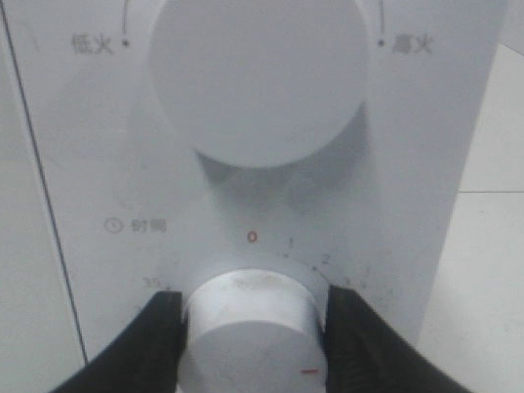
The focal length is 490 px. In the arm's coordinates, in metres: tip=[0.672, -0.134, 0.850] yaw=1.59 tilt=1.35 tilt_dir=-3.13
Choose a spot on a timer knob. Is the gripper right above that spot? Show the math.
Timer knob: at (252, 345)
Going straight down, the gripper lands at: (252, 325)
Offset right in the image ≈ 0.000 m
Offset up in the image ≈ -0.009 m
Image right, in the arm's axes = (cos(yaw), sin(yaw)) = (cos(1.59), sin(1.59)) = (-0.019, 1.000)
Image up, in the arm's axes = (-sin(yaw), cos(yaw)) = (-1.000, -0.019)
Move = offset right × image right + offset up × image up = 0.000 × (-0.019, 1.000) + (-0.009) × (-1.000, -0.019) = (0.009, 0.000) m
Goal = tip + move = (0.672, -0.134) + (0.009, 0.000) = (0.681, -0.134) m
Distance to move = √(0.009² + 0.000²) = 0.009 m
Lined up (within 0.02 m)? 0.009 < 0.02, so yes
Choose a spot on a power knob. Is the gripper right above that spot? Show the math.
Power knob: at (258, 72)
Going straight down, the gripper lands at: (252, 325)
Offset right in the image ≈ -0.002 m
Offset up in the image ≈ -0.006 m (measured in the arm's xy plane; from this camera angle, the point appears above the landing spot)
Image right, in the arm's axes = (cos(yaw), sin(yaw)) = (cos(1.59), sin(1.59)) = (-0.019, 1.000)
Image up, in the arm's axes = (-sin(yaw), cos(yaw)) = (-1.000, -0.019)
Move = offset right × image right + offset up × image up = -0.002 × (-0.019, 1.000) + (-0.006) × (-1.000, -0.019) = (0.006, -0.002) m
Goal = tip + move = (0.672, -0.134) + (0.006, -0.002) = (0.678, -0.136) m
Distance to move = √(0.006² + (-0.002)²) = 0.006 m
Lined up (within 0.02 m)? 0.006 < 0.02, so yes
